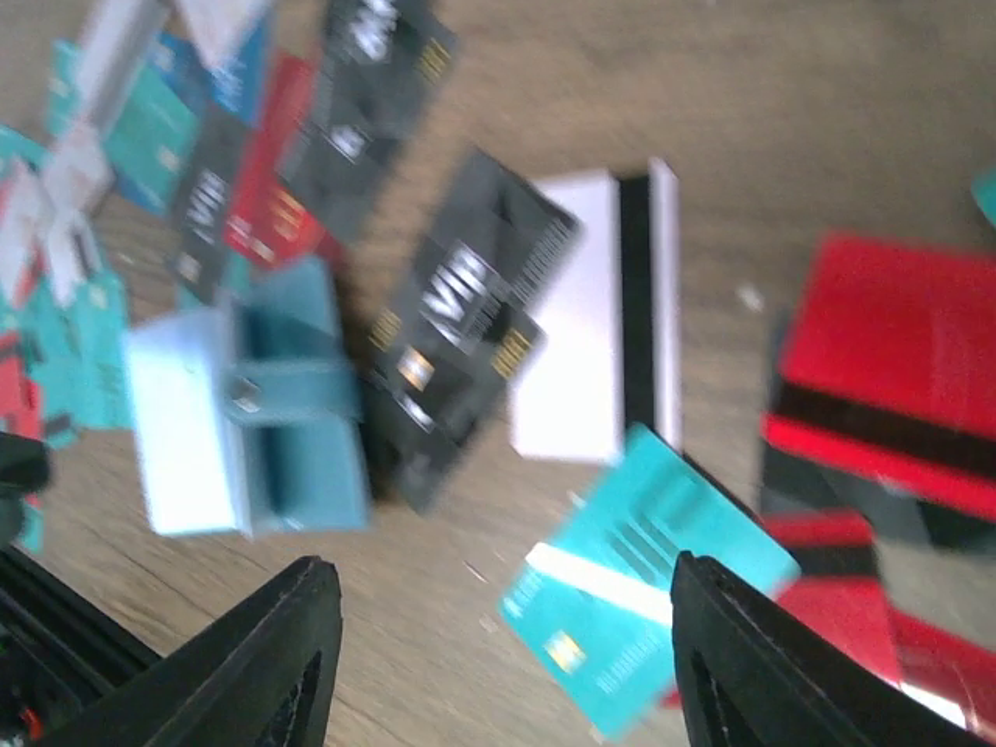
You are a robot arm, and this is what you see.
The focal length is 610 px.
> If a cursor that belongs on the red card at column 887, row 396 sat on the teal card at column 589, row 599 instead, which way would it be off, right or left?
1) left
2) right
1
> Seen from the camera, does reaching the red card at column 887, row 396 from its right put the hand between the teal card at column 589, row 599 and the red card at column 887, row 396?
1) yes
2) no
2
